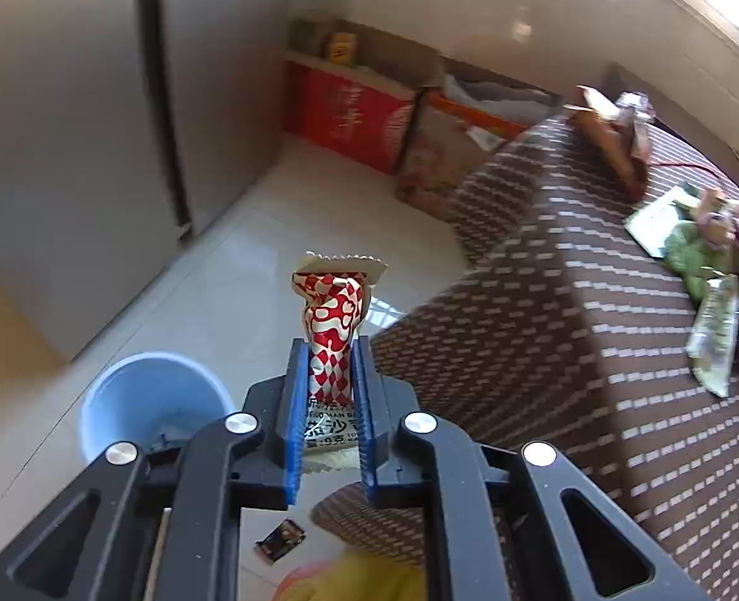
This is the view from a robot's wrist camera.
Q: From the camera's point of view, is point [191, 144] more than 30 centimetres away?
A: Yes
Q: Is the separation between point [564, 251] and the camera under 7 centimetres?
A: No
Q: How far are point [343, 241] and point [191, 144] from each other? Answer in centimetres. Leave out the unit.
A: 49.0
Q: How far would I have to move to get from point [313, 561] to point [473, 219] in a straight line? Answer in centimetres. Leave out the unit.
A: 66.2
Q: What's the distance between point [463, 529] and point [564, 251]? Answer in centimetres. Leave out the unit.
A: 15.0
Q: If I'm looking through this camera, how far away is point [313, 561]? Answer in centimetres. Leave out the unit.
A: 61.8
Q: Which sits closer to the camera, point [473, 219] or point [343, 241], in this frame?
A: point [473, 219]
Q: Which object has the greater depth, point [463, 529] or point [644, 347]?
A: point [644, 347]
